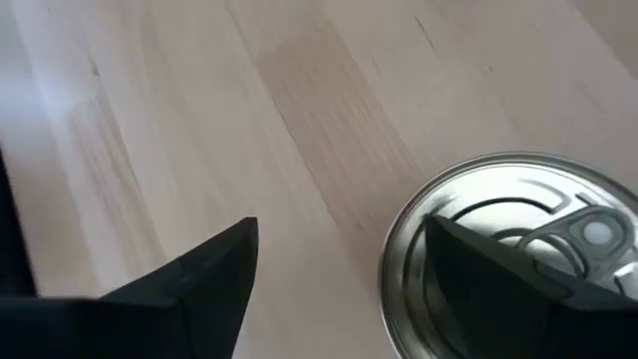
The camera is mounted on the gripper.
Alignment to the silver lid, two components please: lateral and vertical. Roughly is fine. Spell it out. Five centimetres right; two centimetres up
